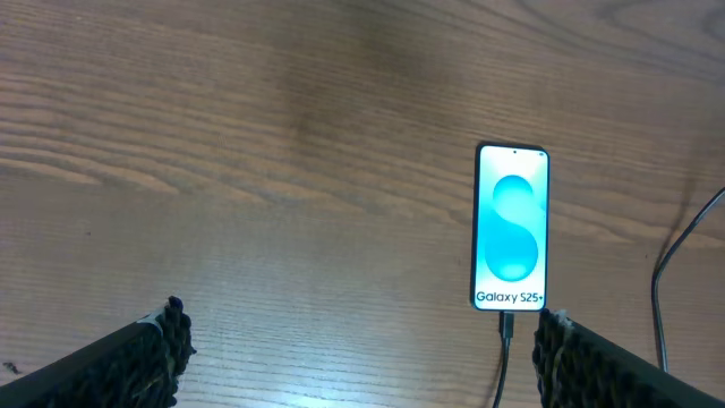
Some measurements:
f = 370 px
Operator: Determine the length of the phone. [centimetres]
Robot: 15.7 cm
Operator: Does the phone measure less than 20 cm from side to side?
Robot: yes
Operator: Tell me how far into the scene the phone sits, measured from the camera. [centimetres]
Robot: 35.5 cm
